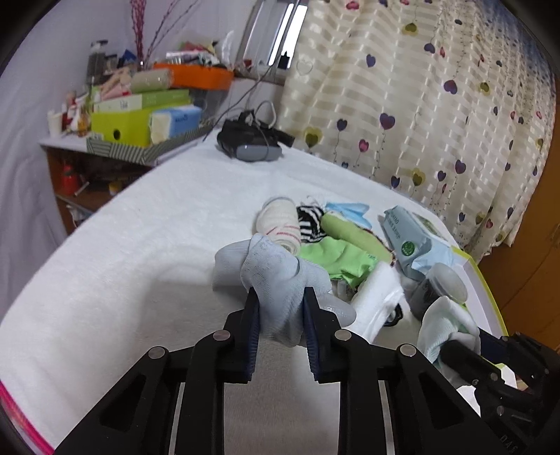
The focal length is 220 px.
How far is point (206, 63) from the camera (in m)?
0.489
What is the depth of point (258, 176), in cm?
39.0
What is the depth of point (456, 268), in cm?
35.3
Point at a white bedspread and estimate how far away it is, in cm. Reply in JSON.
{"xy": [125, 288], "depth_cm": 15.6}
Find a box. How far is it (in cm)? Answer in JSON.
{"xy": [139, 102], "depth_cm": 31.4}
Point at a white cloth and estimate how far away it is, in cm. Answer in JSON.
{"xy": [277, 220], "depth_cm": 22.6}
